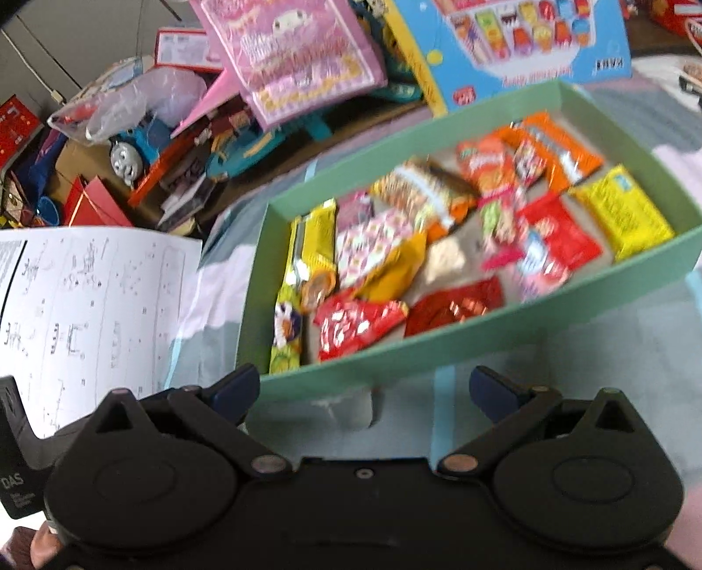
nearer the camera, the toy train at (131, 145) or the yellow bar at (306, 250) ... yellow bar
measured distance the pink gift bag at (294, 57) to the yellow bar at (306, 250) (millimeters) ... 276
nearest to cam (pixel (413, 49)|the yellow pack at (622, 215)) ... yellow pack at (622, 215)
the shallow green box at (504, 324) vs the white printed sheet at (88, 307) closest ... shallow green box
the pink gift bag at (294, 57) depth from viewpoint (millimeters) ... 355
camera range gap pixel (139, 183) over pixel (281, 272) (millimeters) ... 214
